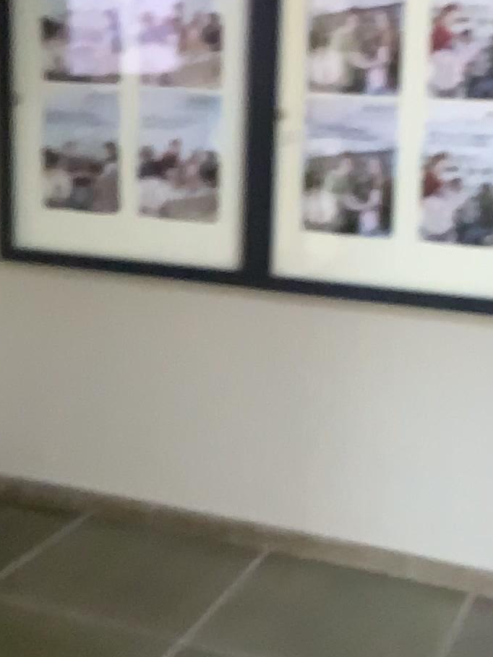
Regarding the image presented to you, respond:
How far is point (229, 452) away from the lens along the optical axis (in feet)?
12.9

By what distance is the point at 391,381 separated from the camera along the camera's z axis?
366 cm

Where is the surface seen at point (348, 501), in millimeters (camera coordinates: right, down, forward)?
(328, 554, 3799)

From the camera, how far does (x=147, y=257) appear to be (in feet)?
12.7

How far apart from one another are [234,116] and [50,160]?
72cm

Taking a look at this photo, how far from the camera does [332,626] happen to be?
3392mm

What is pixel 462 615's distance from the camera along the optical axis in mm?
3484

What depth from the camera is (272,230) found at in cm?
368

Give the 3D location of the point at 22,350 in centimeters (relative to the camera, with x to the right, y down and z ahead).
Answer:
(-79, 7, 417)

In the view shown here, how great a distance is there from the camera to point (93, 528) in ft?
13.0

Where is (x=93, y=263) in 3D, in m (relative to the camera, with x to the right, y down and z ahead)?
(-0.52, -0.22, 3.96)

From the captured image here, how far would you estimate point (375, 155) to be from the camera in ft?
11.6

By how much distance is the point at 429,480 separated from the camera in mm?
3673
